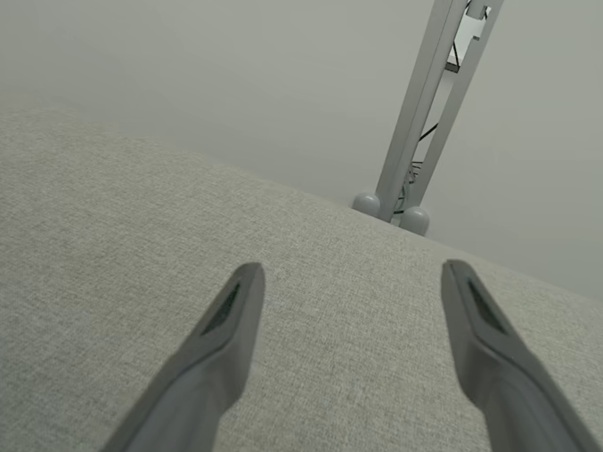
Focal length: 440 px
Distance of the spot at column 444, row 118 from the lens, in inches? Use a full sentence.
From the viewpoint of this photo, the spot at column 444, row 118 is 21.5 inches away.
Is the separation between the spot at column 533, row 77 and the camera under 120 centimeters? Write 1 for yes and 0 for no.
1
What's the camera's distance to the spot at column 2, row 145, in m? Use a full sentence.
Along the camera's viewing axis, the spot at column 2, row 145 is 0.296 meters out.
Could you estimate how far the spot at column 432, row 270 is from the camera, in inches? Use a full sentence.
Measured from the camera, the spot at column 432, row 270 is 11.2 inches away.
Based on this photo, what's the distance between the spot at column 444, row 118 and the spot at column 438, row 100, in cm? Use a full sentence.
Measured point to point, the spot at column 444, row 118 and the spot at column 438, row 100 are 2.4 centimeters apart.
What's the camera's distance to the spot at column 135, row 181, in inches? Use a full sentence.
The spot at column 135, row 181 appears at a camera distance of 11.5 inches.
